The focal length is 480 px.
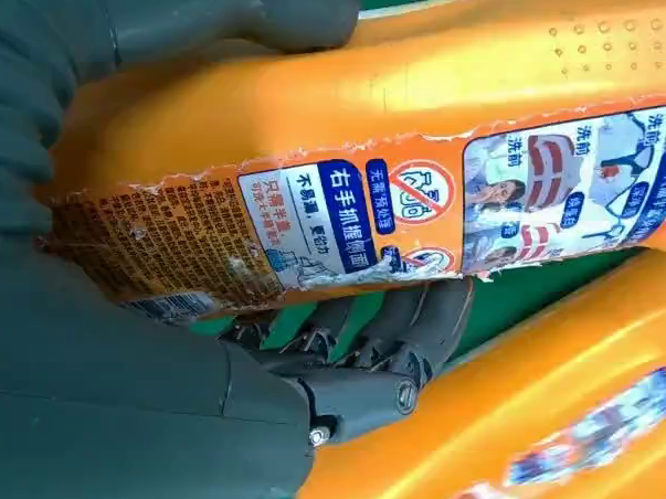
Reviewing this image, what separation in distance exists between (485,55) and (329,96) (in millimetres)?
31

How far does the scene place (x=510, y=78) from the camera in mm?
90

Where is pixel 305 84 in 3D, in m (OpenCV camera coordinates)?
(-0.005, -0.033, 0.097)

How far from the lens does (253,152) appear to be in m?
0.098

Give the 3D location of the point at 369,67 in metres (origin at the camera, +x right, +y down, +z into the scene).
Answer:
(0.007, -0.036, 0.095)

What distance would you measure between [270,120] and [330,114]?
0.012 meters

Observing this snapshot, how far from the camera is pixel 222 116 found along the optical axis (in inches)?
3.87

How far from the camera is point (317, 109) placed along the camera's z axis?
3.77 inches

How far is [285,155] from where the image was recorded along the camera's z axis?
0.319 ft

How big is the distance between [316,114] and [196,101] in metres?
0.025

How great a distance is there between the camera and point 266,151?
0.321ft

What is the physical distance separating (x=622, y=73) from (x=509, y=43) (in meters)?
0.023

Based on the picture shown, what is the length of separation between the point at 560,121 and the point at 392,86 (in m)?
0.034

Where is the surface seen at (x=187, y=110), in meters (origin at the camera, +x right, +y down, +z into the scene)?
(-0.029, -0.028, 0.100)

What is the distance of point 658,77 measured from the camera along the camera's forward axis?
0.291 ft

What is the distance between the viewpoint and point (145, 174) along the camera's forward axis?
0.101 meters

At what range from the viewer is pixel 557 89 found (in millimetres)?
89
